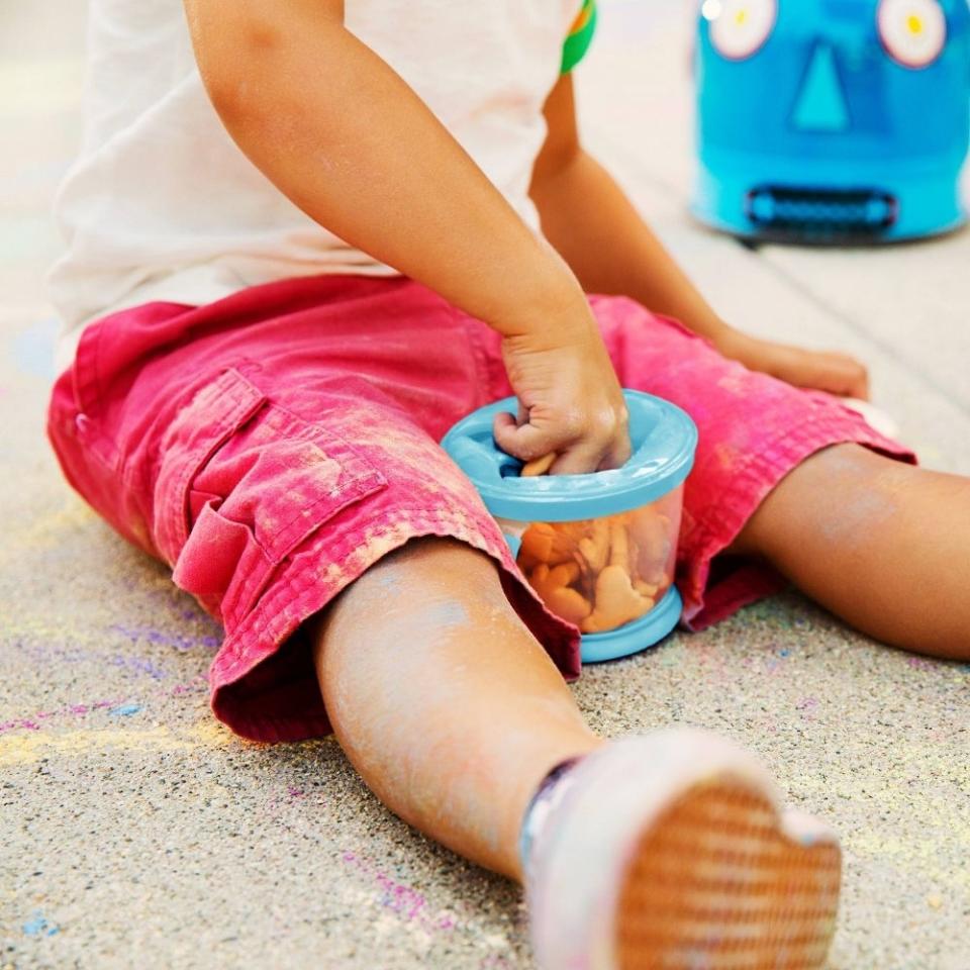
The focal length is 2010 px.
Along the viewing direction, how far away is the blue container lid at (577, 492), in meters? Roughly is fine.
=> 0.71 meters
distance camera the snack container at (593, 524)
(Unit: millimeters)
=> 728 millimeters
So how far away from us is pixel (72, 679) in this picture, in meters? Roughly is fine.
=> 0.75 meters
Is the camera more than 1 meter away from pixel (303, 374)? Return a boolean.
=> False
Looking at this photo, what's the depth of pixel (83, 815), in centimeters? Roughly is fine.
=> 66 centimeters
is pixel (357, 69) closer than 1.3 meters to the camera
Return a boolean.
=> True
